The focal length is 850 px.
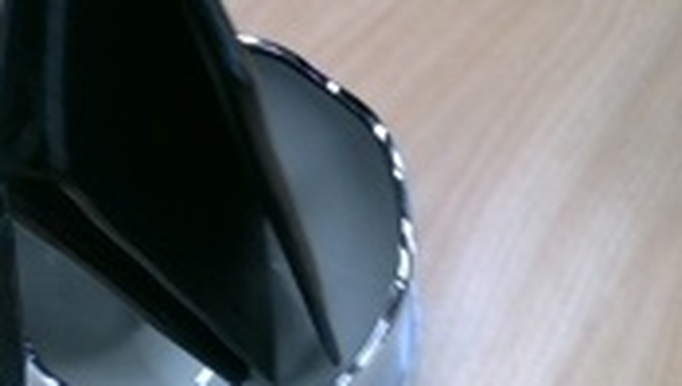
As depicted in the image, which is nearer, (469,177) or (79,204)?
(79,204)

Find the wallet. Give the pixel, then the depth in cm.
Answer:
(130, 134), 16.6 cm

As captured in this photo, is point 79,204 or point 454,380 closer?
point 79,204

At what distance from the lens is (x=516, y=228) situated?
0.35m

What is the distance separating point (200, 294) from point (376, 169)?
3.67 inches

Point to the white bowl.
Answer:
(352, 352)

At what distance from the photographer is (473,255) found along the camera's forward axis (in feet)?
1.13

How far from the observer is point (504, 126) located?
38.2cm

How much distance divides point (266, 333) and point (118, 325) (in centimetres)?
6.2

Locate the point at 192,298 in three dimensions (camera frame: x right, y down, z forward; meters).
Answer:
(-0.035, 0.025, 0.198)

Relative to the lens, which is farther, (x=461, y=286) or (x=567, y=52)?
(x=567, y=52)

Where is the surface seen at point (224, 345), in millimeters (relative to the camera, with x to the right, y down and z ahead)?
(-34, 44, 245)

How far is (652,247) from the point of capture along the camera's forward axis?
1.137ft

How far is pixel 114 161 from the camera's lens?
0.513 ft

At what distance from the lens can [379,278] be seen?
285mm

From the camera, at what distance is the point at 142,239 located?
167 mm

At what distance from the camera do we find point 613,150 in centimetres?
37.4

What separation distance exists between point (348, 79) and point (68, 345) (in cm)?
18.5
